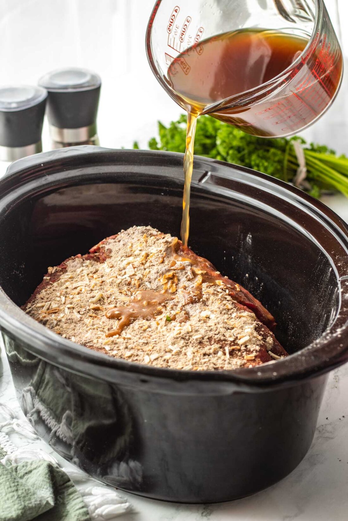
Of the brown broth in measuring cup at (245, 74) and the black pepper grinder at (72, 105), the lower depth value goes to the brown broth in measuring cup.
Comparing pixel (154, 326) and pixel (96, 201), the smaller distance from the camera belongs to pixel (154, 326).
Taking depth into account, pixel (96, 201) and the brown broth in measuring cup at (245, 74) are fifteen centimetres apart.
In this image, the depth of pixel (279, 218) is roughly sixty-nine centimetres.
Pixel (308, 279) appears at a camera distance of sixty-seven centimetres.
